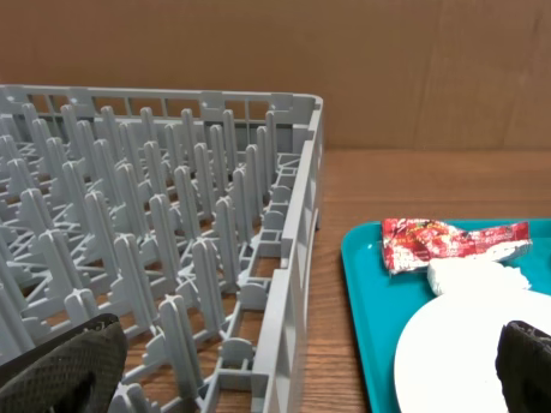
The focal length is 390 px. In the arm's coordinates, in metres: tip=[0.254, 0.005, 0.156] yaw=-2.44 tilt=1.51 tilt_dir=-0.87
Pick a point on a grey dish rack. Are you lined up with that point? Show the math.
Grey dish rack: pixel (70, 173)
Where the gripper would land, going straight down: below the picture
Error right in the picture ≈ -0.218 m
Error up in the picture ≈ 0.248 m
Picture right, in the arm's axes = (cos(yaw), sin(yaw)) = (cos(-2.44), sin(-2.44)) = (-0.764, -0.645)
Picture up, in the arm's axes = (-sin(yaw), cos(yaw)) = (0.645, -0.764)
Move = error right × picture right + error up × picture up = -0.218 × (-0.764, -0.645) + 0.248 × (0.645, -0.764) = (0.327, -0.049) m
New position = tip + move = (0.254, 0.005) + (0.327, -0.049) = (0.581, -0.044) m
Distance to move = √(0.327² + (-0.049)²) = 0.331 m
Lined up (within 0.02 m)? 0.331 ≥ 0.02, so no
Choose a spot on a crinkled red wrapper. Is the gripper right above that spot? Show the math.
Crinkled red wrapper: pixel (420, 240)
Where the gripper would land, going straight down: below the picture
Error right in the picture ≈ 0.104 m
Error up in the picture ≈ 0.228 m
Picture right, in the arm's axes = (cos(yaw), sin(yaw)) = (cos(-2.44), sin(-2.44)) = (-0.764, -0.645)
Picture up, in the arm's axes = (-sin(yaw), cos(yaw)) = (0.645, -0.764)
Move = error right × picture right + error up × picture up = 0.104 × (-0.764, -0.645) + 0.228 × (0.645, -0.764) = (0.068, -0.241) m
New position = tip + move = (0.254, 0.005) + (0.068, -0.241) = (0.322, -0.236) m
Distance to move = √(0.068² + (-0.241)²) = 0.250 m
Lined up (within 0.02 m)? 0.250 ≥ 0.02, so no
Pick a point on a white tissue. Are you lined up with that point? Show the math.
White tissue: pixel (454, 274)
Where the gripper would land, going straight down: below the picture
Error right in the picture ≈ 0.119 m
Error up in the picture ≈ 0.177 m
Picture right, in the arm's axes = (cos(yaw), sin(yaw)) = (cos(-2.44), sin(-2.44)) = (-0.764, -0.645)
Picture up, in the arm's axes = (-sin(yaw), cos(yaw)) = (0.645, -0.764)
Move = error right × picture right + error up × picture up = 0.119 × (-0.764, -0.645) + 0.177 × (0.645, -0.764) = (0.023, -0.212) m
New position = tip + move = (0.254, 0.005) + (0.023, -0.212) = (0.277, -0.207) m
Distance to move = √(0.023² + (-0.212)²) = 0.213 m
Lined up (within 0.02 m)? 0.213 ≥ 0.02, so no
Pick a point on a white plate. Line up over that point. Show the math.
White plate: pixel (447, 381)
Where the gripper would land, going straight down: below the picture
Error right in the picture ≈ 0.094 m
Error up in the picture ≈ 0.097 m
Picture right, in the arm's axes = (cos(yaw), sin(yaw)) = (cos(-2.44), sin(-2.44)) = (-0.764, -0.645)
Picture up, in the arm's axes = (-sin(yaw), cos(yaw)) = (0.645, -0.764)
Move = error right × picture right + error up × picture up = 0.094 × (-0.764, -0.645) + 0.097 × (0.645, -0.764) = (-0.009, -0.135) m
New position = tip + move = (0.254, 0.005) + (-0.009, -0.135) = (0.245, -0.130) m
Distance to move = √((-0.009)² + (-0.135)²) = 0.135 m
Already lined up (within 0.02 m)? 0.135 ≥ 0.02, so no
